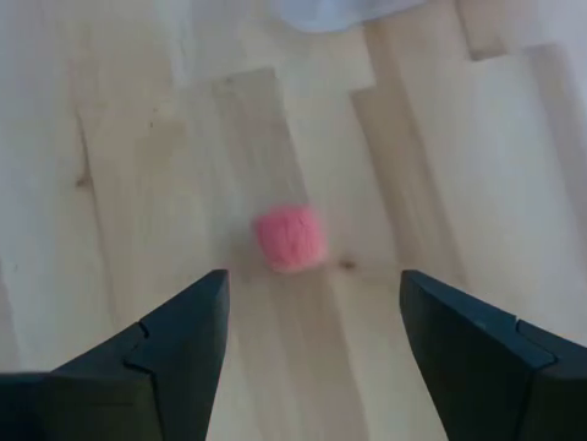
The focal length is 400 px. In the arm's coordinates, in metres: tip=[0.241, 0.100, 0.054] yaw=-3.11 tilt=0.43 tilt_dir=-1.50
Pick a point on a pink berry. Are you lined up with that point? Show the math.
Pink berry: pixel (290, 237)
Going straight down, the gripper lands at: (316, 274)
Error right in the picture ≈ -0.011 m
Error up in the picture ≈ 0.015 m
Picture right, in the arm's axes = (cos(yaw), sin(yaw)) = (cos(-3.11), sin(-3.11)) = (-1.000, -0.032)
Picture up, in the arm's axes = (-sin(yaw), cos(yaw)) = (0.032, -1.000)
Move = error right × picture right + error up × picture up = -0.011 × (-1.000, -0.032) + 0.015 × (0.032, -1.000) = (0.011, -0.015) m
New position = tip + move = (0.241, 0.100) + (0.011, -0.015) = (0.252, 0.085) m
Length of the move = √(0.011² + (-0.015)²) = 0.019 m
Lined up (within 0.02 m)? 0.019 < 0.02, so yes
